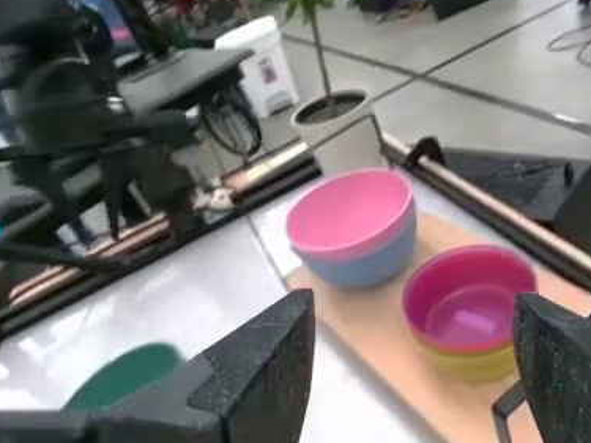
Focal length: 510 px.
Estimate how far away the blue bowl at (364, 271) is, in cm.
55.4
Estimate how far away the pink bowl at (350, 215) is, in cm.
56.5
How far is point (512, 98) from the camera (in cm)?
294.7
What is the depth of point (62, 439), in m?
0.04
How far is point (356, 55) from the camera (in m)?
4.43
